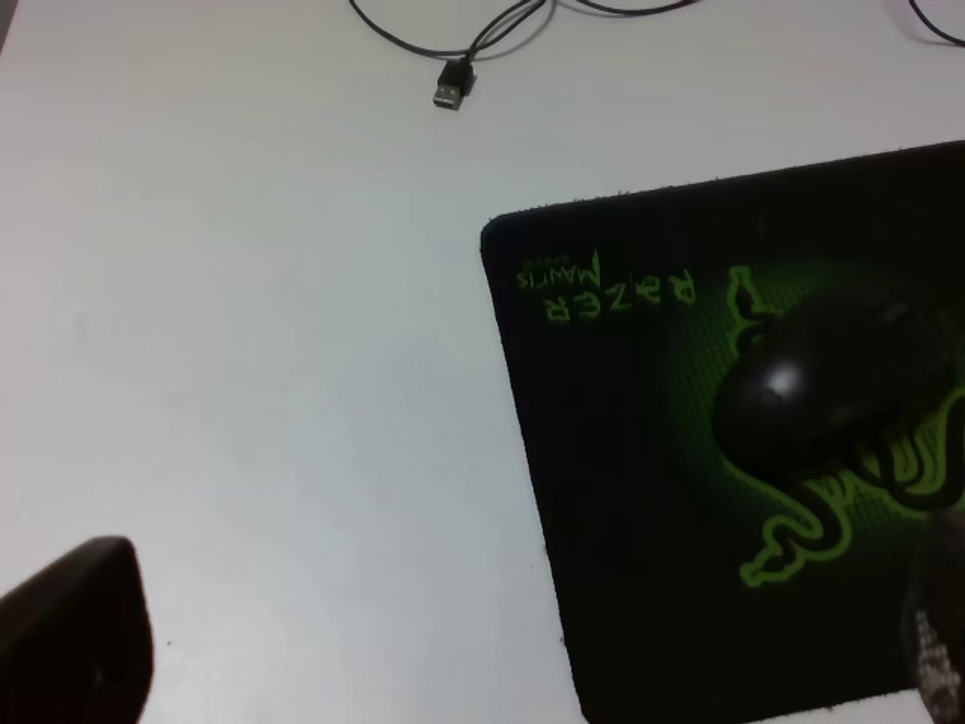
Q1. Which way is the mouse at <860, 361> from the fingertips, left or right, and how far? Answer in cm. Round it.
A1. Estimate: 14 centimeters to the right.

Q2. Along the approach vector, what's the offset from the TCP to the mouse at <860, 361>? Answer in cm. Round it.
A2. About 23 centimeters.

